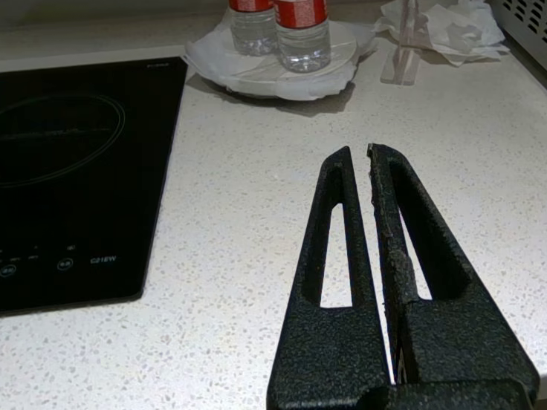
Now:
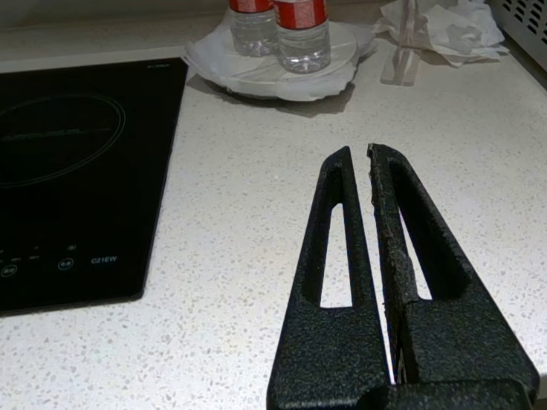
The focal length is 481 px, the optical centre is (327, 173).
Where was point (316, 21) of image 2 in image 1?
[317, 20]
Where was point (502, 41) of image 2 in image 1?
[503, 41]
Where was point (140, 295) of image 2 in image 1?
[139, 296]
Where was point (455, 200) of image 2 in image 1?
[455, 199]
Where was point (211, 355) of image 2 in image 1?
[210, 355]
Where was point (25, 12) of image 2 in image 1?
[24, 12]
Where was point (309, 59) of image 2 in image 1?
[309, 59]
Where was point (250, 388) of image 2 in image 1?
[249, 389]
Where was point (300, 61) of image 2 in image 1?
[300, 60]
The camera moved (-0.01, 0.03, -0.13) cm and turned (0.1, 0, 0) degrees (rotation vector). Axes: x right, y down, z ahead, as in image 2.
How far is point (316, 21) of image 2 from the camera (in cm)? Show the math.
Same point in image 1: (317, 20)
Lens distortion: small
Corrected for the turn = (317, 20) rotated by (-0.1, 0, 0) degrees = (317, 21)
Parallax in x = 317 - 316 = 1 px, too small to triangulate
Estimated depth ≈ 56.6 cm
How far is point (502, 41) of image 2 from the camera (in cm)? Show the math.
Same point in image 1: (503, 41)
Lens distortion: small
Corrected for the turn = (503, 41) rotated by (-0.1, 0, 0) degrees = (503, 42)
Parallax in x = 503 - 502 = 1 px, too small to triangulate
Estimated depth ≈ 71.1 cm
